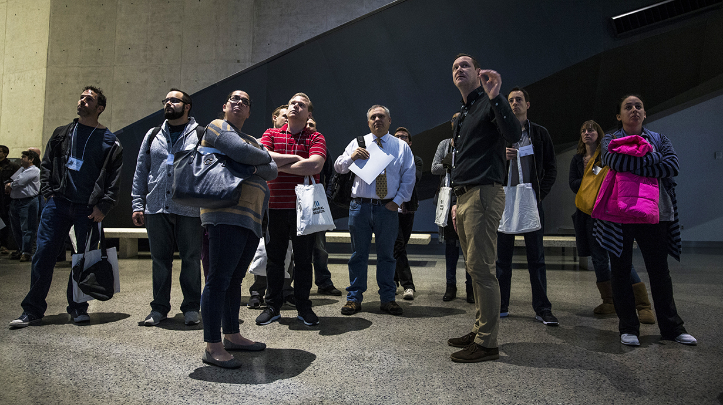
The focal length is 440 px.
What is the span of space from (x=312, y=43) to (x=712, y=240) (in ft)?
25.5

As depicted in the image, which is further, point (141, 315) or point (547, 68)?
point (547, 68)

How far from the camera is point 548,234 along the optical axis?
7.72 metres

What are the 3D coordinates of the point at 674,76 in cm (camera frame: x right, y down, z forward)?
(460, -185, 644)

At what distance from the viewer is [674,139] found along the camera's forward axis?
25.5ft

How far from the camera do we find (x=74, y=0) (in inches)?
362

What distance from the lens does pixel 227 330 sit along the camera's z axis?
2.24 metres

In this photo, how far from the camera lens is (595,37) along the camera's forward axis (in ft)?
20.8

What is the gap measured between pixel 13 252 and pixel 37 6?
592cm

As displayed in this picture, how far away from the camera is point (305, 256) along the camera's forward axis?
9.29 ft

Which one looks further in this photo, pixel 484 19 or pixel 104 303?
pixel 484 19

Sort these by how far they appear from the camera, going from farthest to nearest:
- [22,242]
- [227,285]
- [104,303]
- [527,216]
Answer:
[22,242] → [104,303] → [527,216] → [227,285]

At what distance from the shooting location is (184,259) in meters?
2.96

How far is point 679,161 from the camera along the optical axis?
789 centimetres

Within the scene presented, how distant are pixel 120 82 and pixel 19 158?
2.42 meters

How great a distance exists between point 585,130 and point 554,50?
359cm

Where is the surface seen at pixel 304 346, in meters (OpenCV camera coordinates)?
(-0.31, 0.79, 2.40)

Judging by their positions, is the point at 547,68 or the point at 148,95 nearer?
the point at 547,68

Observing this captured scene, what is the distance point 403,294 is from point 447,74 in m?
4.06

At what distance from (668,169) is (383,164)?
5.58ft

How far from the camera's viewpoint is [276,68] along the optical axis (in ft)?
24.1

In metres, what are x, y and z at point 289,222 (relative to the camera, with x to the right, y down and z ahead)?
(-0.46, 0.13, 2.83)

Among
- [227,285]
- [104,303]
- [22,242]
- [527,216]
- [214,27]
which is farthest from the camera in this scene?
[214,27]
